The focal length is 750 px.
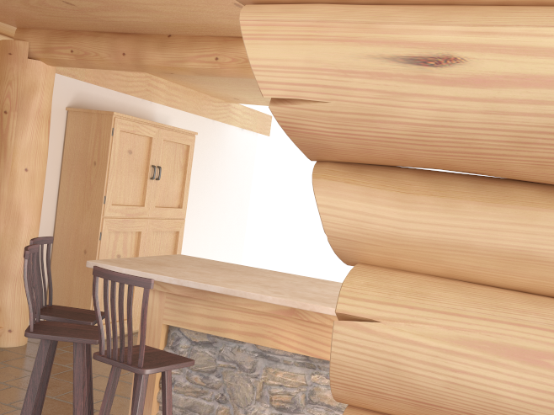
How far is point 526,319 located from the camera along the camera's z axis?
2.14m

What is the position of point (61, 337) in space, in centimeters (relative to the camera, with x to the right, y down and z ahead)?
(-122, 73, 415)

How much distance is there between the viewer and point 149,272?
4349mm

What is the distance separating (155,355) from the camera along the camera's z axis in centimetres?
401

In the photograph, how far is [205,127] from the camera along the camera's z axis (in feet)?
35.2

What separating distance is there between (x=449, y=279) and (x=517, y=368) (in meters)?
0.37

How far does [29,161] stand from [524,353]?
5.90m

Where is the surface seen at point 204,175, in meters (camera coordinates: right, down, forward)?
(-1.06, -0.47, 10.87)

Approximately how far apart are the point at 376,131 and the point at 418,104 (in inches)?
6.0

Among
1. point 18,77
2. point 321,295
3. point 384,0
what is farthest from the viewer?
point 18,77

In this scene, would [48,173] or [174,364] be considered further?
[48,173]

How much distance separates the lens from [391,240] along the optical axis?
7.72 feet

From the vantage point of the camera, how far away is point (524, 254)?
2204 mm

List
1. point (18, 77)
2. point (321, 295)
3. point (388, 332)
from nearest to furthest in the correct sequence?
point (388, 332)
point (321, 295)
point (18, 77)

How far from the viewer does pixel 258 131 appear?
1246 cm

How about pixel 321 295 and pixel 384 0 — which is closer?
pixel 384 0

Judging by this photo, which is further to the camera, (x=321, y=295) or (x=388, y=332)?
(x=321, y=295)

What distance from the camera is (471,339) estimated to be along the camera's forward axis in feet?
7.06

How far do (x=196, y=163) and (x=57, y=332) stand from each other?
6.52m

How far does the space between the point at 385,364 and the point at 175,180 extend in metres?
6.96

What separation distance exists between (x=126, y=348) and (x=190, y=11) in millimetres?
2599

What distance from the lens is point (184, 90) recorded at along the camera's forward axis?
10014 mm

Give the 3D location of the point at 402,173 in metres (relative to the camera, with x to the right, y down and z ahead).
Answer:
(0.40, -0.11, 2.43)
